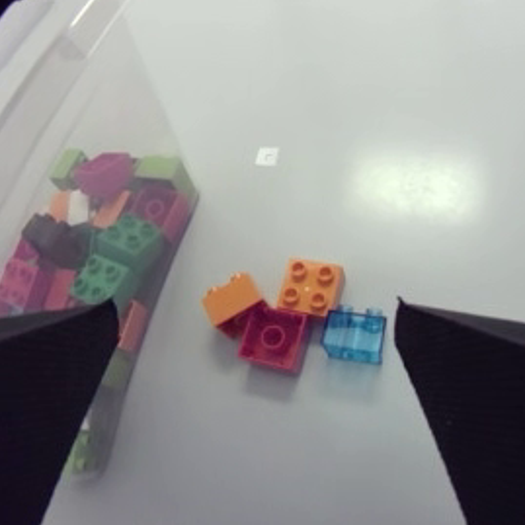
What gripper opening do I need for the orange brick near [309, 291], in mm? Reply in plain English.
The span of the orange brick near [309, 291] from edge to edge is 33 millimeters.
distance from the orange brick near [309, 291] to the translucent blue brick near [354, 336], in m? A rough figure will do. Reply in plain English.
Taking depth into account, the orange brick near [309, 291] and the translucent blue brick near [354, 336] are 0.04 meters apart.
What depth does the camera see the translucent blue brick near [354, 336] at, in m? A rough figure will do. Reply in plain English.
The range from the camera to the translucent blue brick near [354, 336] is 0.21 meters.
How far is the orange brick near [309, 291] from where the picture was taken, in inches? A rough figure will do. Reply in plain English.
The distance between the lens and the orange brick near [309, 291] is 10 inches.
